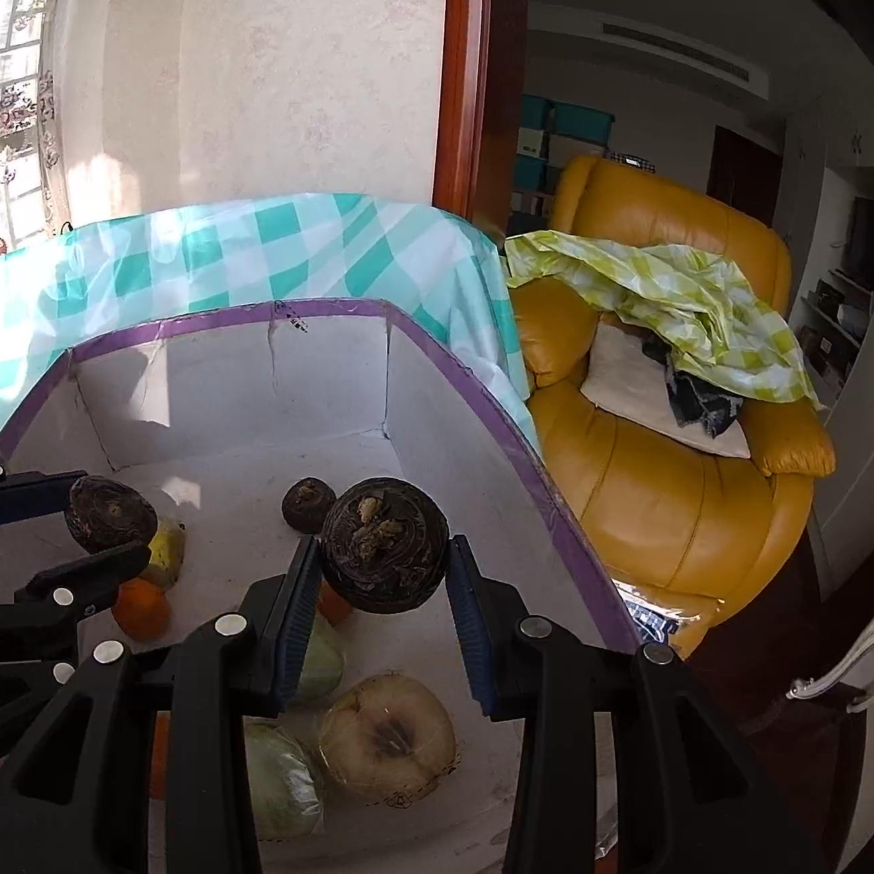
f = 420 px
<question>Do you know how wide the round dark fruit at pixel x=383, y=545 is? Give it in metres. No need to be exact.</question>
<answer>0.03</answer>
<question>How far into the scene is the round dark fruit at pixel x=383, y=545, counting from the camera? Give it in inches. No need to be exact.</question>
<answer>4</answer>
